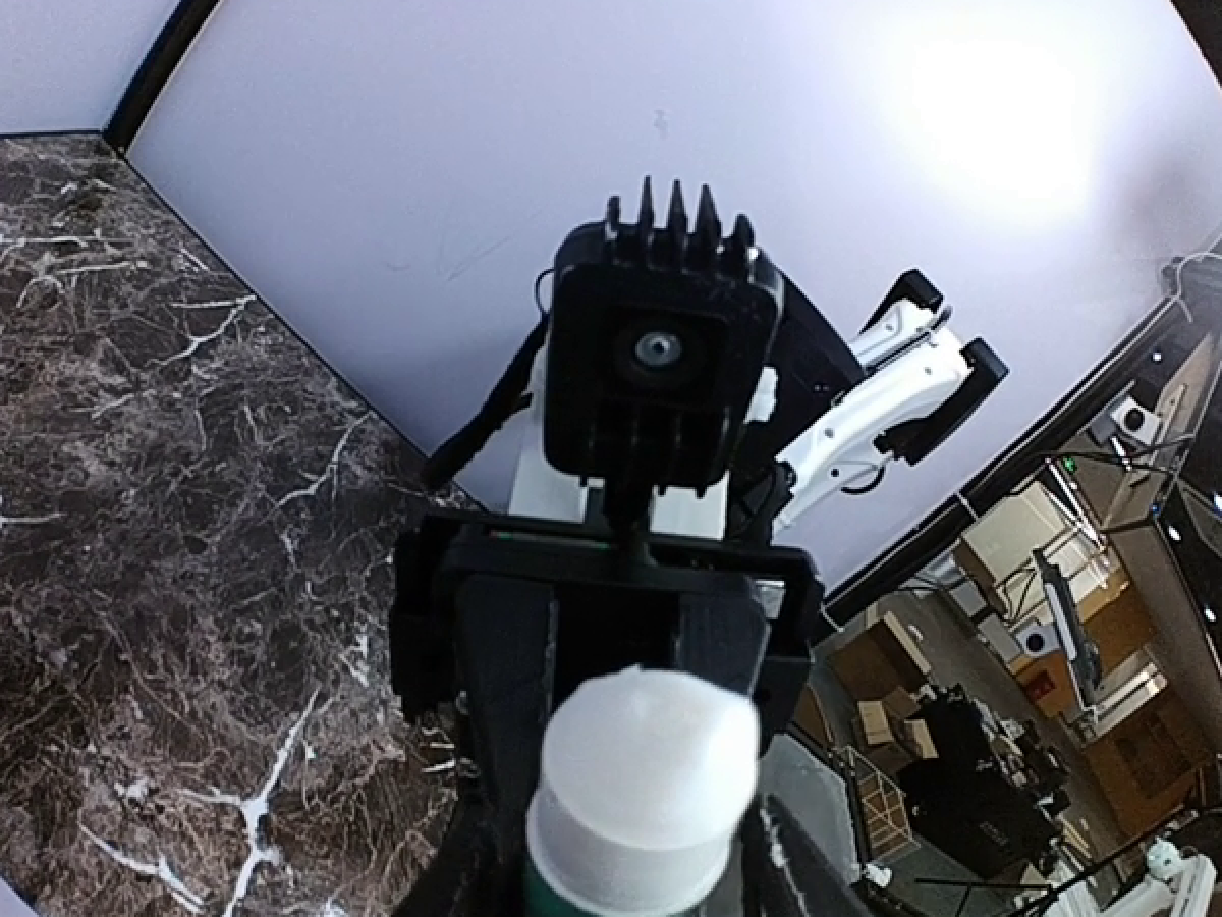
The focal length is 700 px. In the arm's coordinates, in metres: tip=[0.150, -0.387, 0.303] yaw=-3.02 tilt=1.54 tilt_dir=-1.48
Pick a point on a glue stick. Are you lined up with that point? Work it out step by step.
Glue stick: pixel (638, 775)
Spot straight below the gripper: below the picture
Offset right in the picture ≈ -0.024 m
Offset up in the picture ≈ -0.016 m, ignoring height (the point only appears above the landing spot because of the viewpoint)
Picture right, in the arm's axes = (cos(yaw), sin(yaw)) = (cos(-3.02), sin(-3.02)) = (-0.993, -0.121)
Picture up, in the arm's axes = (-sin(yaw), cos(yaw)) = (0.121, -0.993)
Move = offset right * picture right + offset up * picture up = -0.024 * (-0.993, -0.121) + (-0.016) * (0.121, -0.993) = (0.022, 0.019) m
New position = tip + move = (0.150, -0.387) + (0.022, 0.019) = (0.172, -0.368) m
Distance to move = sqrt(0.022^2 + 0.019^2) = 0.029 m
Lined up (within 0.02 m)? 0.029 >= 0.02, so no
